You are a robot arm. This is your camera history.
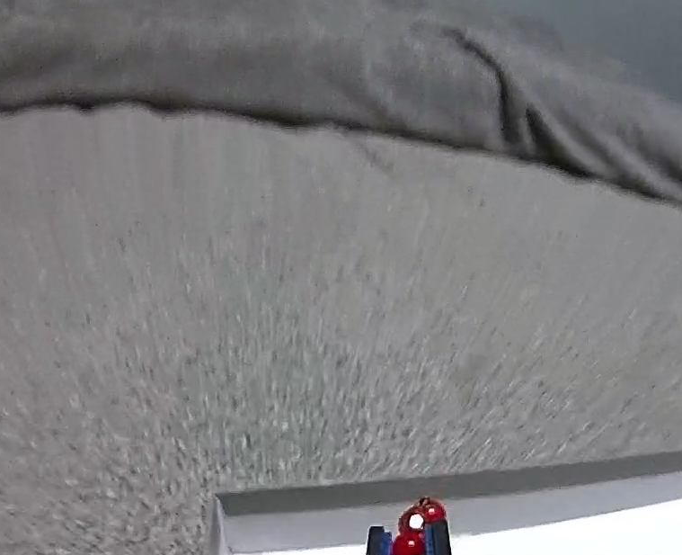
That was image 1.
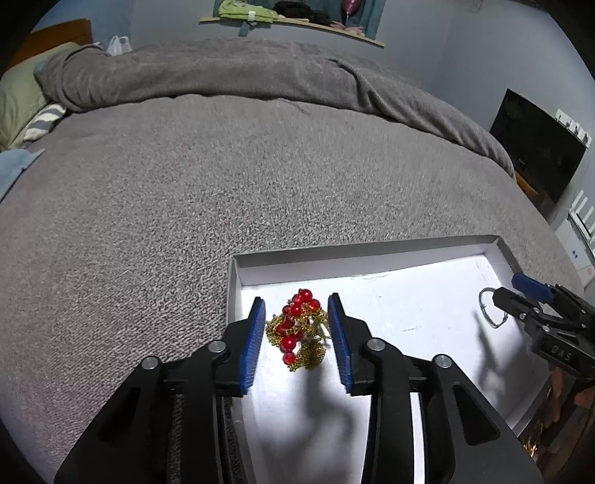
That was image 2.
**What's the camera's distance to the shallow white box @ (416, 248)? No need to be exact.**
About 7 inches

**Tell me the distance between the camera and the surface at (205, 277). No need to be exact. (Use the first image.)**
About 13 inches

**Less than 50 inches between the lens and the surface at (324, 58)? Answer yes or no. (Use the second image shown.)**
Yes

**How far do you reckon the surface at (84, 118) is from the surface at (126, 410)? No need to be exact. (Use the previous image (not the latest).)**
About 17 inches

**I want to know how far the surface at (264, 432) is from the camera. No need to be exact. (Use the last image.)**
About 4 inches

